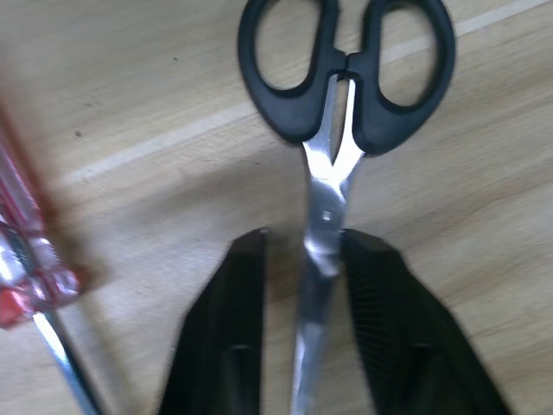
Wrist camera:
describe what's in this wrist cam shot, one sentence Black-handled scissors lie on a light wood-grain surface with dark gripper fingers either side of the blades, and a tool with a clear red handle and metal shaft is partly in view at the left.
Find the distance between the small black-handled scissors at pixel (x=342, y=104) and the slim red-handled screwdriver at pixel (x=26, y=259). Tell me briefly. 10.3 cm
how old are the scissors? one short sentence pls I can't tell their age from the photo.
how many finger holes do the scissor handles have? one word Two
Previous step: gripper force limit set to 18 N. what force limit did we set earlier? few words 18 N
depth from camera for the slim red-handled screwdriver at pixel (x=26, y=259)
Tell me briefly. Roughly 9.8 cm from the viewpoint.
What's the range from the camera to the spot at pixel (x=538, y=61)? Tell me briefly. I'd say 10.3 cm.
